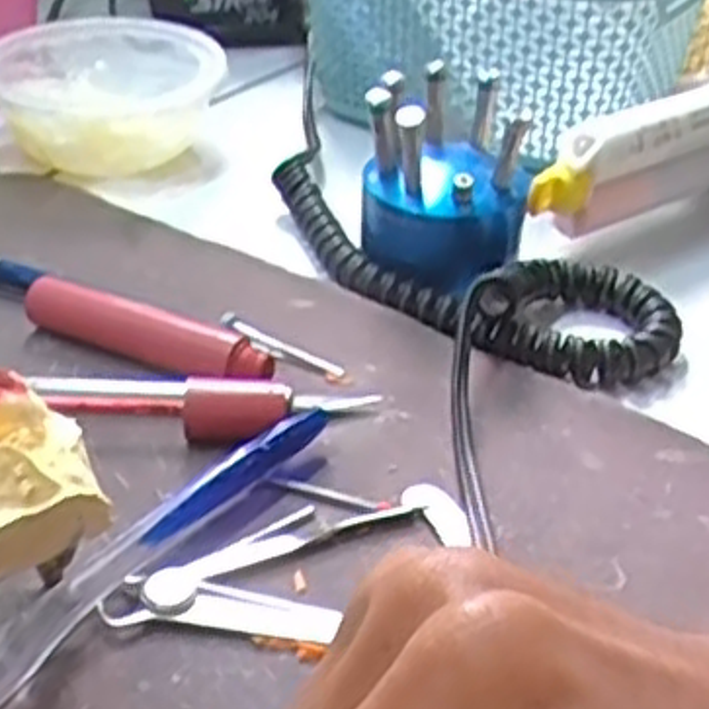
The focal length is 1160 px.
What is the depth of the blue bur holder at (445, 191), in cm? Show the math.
Edges: (445, 62), (446, 293)
Actual span ≈ 8.2 cm
Span in the image = √((446 − 445)² + (293 − 62)²) = 231 px
Distance from the camera = focal length × actual span / span in the image = 1160 × 8.2 / 231 = 41.2 cm
